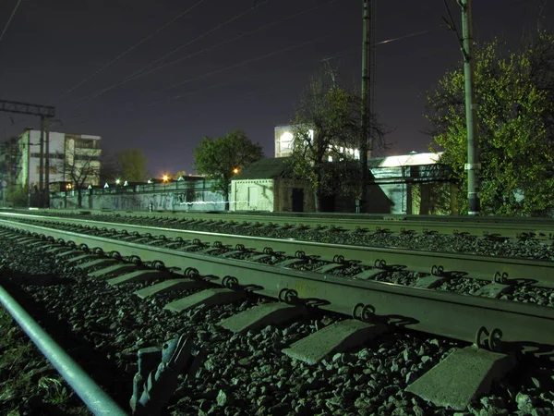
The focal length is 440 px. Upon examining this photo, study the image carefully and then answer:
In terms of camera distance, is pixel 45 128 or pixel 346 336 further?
pixel 45 128

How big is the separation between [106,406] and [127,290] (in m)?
3.65

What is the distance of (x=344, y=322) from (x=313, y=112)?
928 inches

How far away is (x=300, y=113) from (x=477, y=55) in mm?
10008

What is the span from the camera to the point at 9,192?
71375mm

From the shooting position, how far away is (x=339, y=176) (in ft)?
84.3

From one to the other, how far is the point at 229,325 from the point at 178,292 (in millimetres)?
1455

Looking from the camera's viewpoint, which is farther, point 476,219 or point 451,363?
point 476,219

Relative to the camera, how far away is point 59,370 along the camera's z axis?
2428mm

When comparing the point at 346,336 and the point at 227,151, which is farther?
the point at 227,151

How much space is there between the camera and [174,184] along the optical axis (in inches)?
1581

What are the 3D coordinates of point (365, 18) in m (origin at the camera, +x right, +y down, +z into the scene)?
(4.57, -9.79, 22.84)

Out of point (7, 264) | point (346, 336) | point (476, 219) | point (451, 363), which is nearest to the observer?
point (451, 363)

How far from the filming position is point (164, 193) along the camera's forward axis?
40750 mm

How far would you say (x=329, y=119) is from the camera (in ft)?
83.0

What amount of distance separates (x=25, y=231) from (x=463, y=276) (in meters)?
13.3

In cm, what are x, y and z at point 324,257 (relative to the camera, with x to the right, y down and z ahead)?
(73, 76, 677)

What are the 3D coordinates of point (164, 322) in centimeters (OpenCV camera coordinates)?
(-102, 104, 400)

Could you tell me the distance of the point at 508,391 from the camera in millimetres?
2344

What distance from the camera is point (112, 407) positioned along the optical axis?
179 cm

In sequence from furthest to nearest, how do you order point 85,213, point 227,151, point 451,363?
point 227,151 → point 85,213 → point 451,363

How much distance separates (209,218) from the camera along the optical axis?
1569cm

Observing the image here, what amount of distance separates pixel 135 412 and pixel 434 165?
25.0 meters
